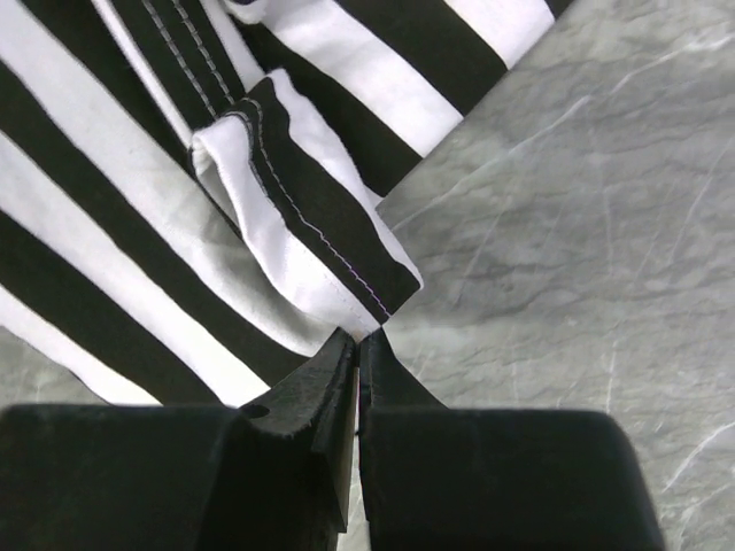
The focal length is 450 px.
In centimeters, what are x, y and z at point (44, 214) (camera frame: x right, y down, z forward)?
(-12.7, -2.2, 17.0)

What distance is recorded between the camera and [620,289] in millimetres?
182

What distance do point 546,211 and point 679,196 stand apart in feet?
0.165

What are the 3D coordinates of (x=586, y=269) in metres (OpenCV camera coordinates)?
(0.083, -0.002, 0.178)

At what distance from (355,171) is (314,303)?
0.149 ft

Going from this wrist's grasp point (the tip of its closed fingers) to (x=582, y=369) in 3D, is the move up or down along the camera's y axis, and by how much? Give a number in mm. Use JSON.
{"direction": "down", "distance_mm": 24}

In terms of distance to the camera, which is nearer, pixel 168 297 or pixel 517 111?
pixel 517 111

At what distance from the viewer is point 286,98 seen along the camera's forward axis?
0.473 feet

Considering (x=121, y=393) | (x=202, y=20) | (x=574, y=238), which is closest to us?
(x=202, y=20)

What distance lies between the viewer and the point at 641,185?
0.166 m

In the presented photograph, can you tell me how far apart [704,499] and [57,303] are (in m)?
0.318

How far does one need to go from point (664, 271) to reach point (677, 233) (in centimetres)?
1.6

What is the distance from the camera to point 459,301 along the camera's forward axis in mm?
183

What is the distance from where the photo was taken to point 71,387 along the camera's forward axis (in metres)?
0.197

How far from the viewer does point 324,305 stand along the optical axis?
145 mm

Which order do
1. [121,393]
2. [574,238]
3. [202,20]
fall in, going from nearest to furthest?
[202,20] < [574,238] < [121,393]

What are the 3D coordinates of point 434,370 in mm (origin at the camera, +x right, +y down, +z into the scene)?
(25, 42, 196)

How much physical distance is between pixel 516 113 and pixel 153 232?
0.140 meters

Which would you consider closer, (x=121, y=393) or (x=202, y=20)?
(x=202, y=20)

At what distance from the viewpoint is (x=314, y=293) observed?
14.6 centimetres

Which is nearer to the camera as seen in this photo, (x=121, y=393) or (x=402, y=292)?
(x=402, y=292)

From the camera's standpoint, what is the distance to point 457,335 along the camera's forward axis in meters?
0.189

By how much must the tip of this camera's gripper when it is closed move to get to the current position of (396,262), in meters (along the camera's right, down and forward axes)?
(0.012, -0.022, 0.000)

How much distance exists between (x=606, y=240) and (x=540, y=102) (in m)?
0.060

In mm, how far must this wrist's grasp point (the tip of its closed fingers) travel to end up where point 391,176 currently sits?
55

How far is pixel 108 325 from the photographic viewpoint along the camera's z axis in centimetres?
18.7

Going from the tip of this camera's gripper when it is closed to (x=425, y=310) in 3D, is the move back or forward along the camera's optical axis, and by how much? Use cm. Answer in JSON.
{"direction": "forward", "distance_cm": 3.5}
